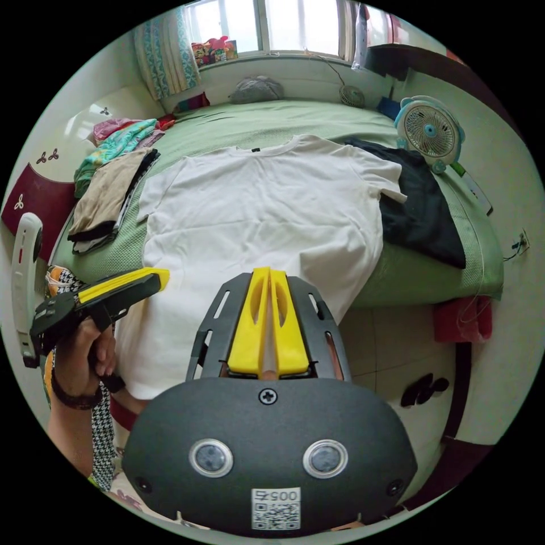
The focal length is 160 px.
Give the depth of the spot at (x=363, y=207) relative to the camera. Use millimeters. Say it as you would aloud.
two hundred forty-six millimetres
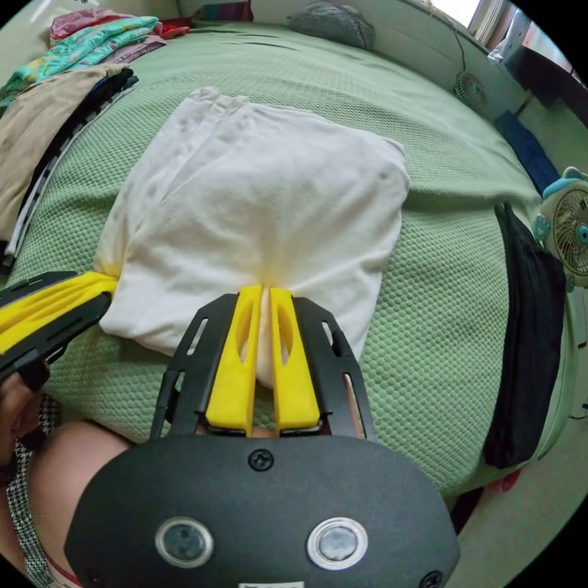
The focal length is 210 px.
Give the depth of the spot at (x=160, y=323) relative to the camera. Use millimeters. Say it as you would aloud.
one hundred twenty-four millimetres
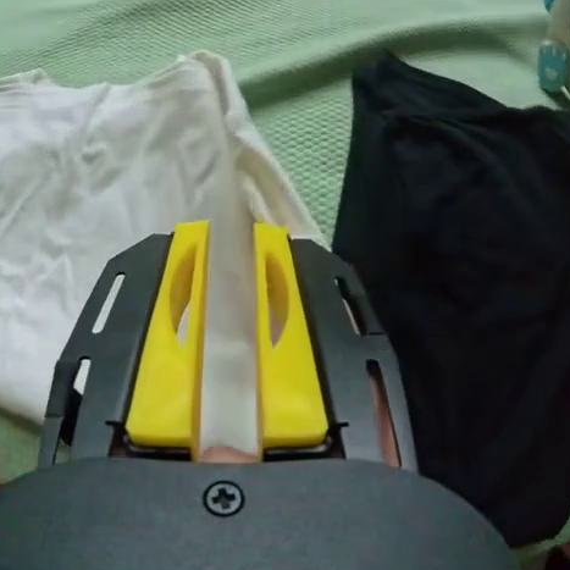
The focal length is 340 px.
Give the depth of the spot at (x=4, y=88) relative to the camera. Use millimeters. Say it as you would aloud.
two hundred thirty-six millimetres
